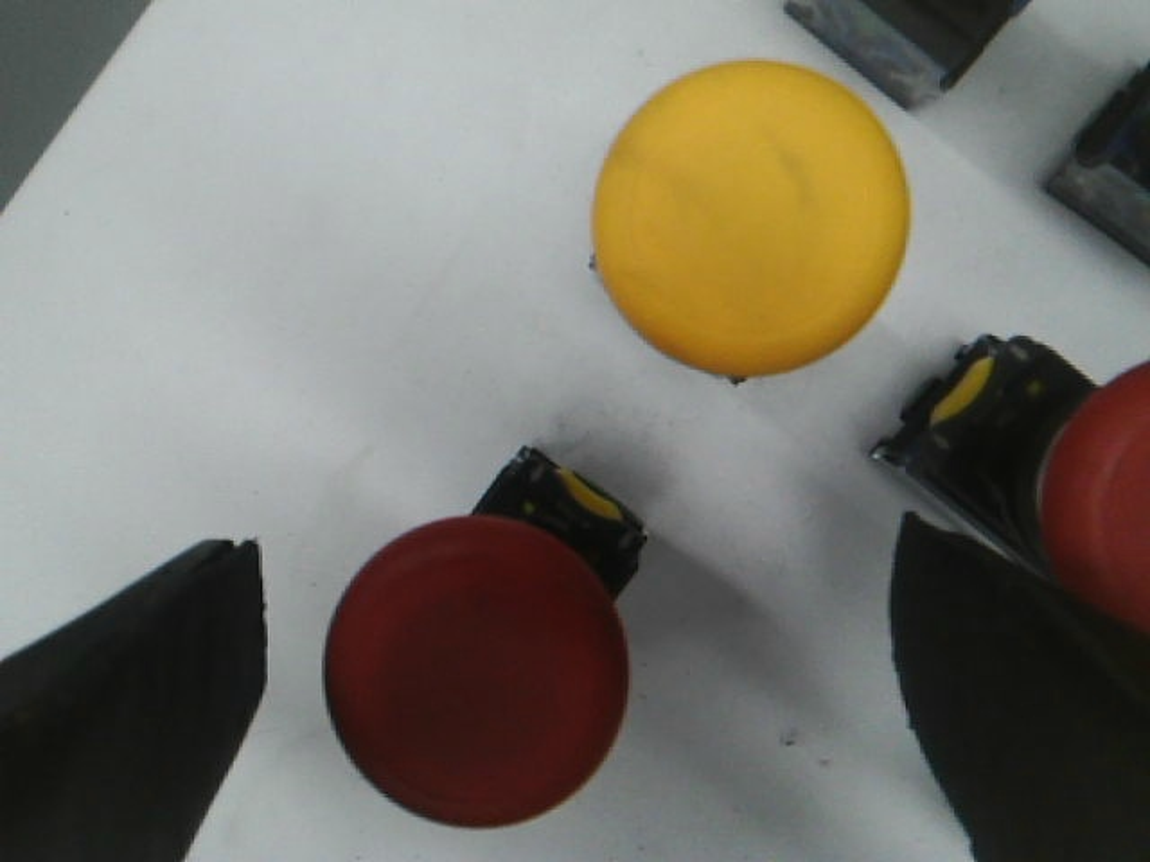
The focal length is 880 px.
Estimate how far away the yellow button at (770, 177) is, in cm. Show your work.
Actual size ≈ 3.8 cm
Opposite edges: (679, 361), (822, 75)
Apparent size = √((822 - 679)² + (361 - 75)²) = 320 px
Distance = focal length · actual size / apparent size = 880 · 3.8 / 320 = 10.4 cm
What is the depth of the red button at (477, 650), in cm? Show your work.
Actual size ≈ 3.8 cm
Opposite edges: (477, 516), (477, 826)
Apparent size = 826 - 516 = 310 px
Distance = focal length · actual size / apparent size = 880 · 3.8 / 310 = 10.8 cm
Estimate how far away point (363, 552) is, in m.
0.19
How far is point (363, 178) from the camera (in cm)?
18.5
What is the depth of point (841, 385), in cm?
17.9
